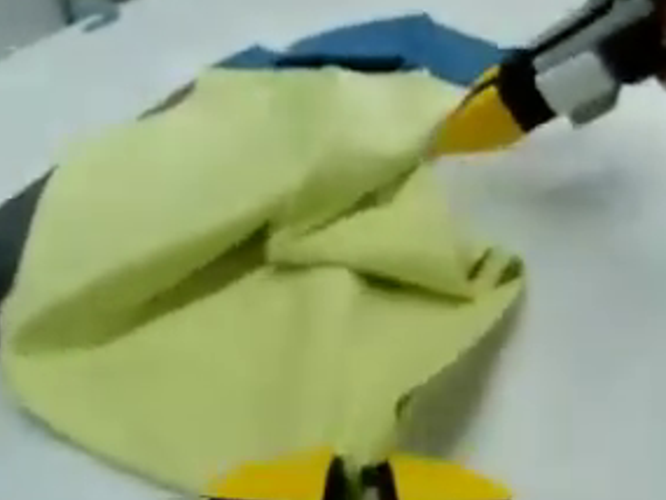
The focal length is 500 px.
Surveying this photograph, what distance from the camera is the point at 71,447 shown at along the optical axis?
0.179 meters

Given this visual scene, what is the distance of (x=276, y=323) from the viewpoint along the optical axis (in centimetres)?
20.6

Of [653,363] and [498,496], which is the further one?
[653,363]

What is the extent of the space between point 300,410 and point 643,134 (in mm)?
288

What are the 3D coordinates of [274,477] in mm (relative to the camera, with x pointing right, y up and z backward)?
(-12, -47, -95)

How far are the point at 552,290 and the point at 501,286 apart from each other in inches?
1.06

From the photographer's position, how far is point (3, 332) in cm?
20.7

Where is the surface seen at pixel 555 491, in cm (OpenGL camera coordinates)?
(7.4, -8.3, -14.2)

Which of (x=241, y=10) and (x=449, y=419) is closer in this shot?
(x=449, y=419)

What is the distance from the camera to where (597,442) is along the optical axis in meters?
0.151

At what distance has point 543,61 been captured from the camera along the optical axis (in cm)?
20.9

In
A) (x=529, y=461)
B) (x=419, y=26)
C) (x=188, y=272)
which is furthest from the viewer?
(x=419, y=26)

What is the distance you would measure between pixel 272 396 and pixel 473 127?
6.33 inches

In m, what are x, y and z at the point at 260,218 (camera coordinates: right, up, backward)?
(-0.034, 0.015, -0.230)

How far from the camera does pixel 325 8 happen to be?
57.2 centimetres

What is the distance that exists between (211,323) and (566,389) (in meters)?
0.150

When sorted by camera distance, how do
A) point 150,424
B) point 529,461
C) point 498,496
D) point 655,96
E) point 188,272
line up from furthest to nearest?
1. point 655,96
2. point 188,272
3. point 150,424
4. point 529,461
5. point 498,496

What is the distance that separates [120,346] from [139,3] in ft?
2.874

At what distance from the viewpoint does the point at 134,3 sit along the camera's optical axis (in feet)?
2.837

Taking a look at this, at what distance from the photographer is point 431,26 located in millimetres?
466

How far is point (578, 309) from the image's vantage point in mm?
195

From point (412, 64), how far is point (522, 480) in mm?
344
